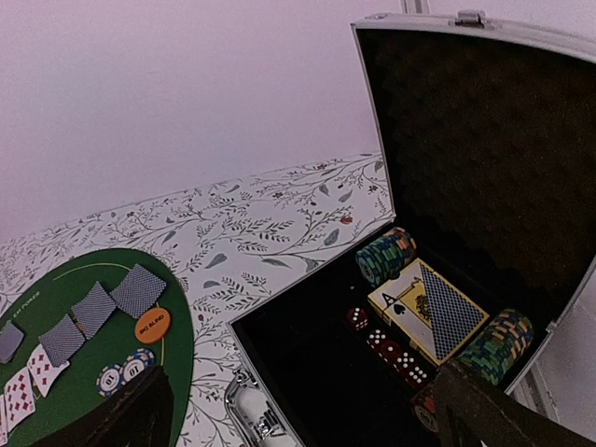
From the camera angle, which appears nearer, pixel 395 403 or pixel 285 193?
pixel 395 403

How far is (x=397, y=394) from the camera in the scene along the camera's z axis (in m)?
0.21

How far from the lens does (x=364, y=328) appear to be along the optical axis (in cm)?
26.1

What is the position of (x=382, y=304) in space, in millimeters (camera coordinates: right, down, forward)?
(72, 69, 260)

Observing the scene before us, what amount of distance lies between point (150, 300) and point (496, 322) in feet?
1.21

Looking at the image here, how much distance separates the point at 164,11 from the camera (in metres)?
0.36

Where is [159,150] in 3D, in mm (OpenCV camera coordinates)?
(-243, -127, 511)

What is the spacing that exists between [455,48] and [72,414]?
47.3 cm

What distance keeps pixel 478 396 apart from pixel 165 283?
1.217 feet

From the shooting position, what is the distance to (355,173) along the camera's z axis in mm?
482

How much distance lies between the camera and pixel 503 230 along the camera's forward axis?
212 mm

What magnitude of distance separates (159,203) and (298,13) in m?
0.40

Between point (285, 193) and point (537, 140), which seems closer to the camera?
point (537, 140)

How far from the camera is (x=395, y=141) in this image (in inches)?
10.42

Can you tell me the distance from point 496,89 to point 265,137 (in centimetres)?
39.5

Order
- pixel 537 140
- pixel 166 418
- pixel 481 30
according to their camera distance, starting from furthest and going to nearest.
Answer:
pixel 537 140 → pixel 481 30 → pixel 166 418

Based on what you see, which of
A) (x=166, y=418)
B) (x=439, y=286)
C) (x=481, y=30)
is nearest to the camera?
(x=166, y=418)

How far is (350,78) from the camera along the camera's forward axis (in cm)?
44.0

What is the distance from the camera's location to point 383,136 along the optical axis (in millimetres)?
264

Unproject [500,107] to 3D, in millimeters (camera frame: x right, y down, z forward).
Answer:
(120, -68, 154)

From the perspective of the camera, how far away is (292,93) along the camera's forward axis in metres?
0.46

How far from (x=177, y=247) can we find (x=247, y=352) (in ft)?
0.79
